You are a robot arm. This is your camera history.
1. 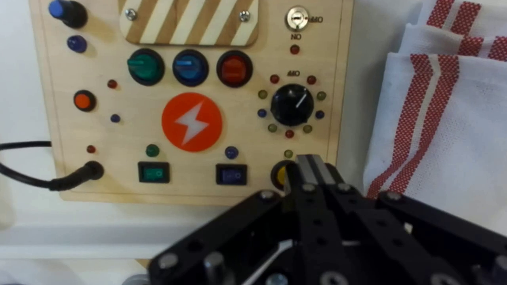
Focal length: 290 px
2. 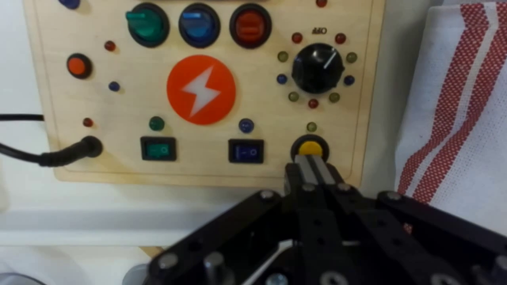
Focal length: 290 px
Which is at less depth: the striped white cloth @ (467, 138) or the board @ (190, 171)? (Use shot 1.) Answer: The striped white cloth is nearer.
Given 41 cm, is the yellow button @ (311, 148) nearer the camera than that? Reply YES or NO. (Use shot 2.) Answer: YES
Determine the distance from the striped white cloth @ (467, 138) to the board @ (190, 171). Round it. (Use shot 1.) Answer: Looks like 17 cm.
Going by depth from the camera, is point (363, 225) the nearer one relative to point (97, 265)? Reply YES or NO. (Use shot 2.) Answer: YES
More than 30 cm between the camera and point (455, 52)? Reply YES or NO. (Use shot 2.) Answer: NO
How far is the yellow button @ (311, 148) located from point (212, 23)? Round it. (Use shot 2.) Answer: Just about 9 cm.
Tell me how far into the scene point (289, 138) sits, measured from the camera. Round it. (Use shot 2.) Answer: The camera is 17 cm from point (289, 138).
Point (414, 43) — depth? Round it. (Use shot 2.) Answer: Maybe 18 cm.
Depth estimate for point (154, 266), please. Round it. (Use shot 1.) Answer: Around 8 cm.
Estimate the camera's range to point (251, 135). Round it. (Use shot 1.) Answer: I'd estimate 19 cm.
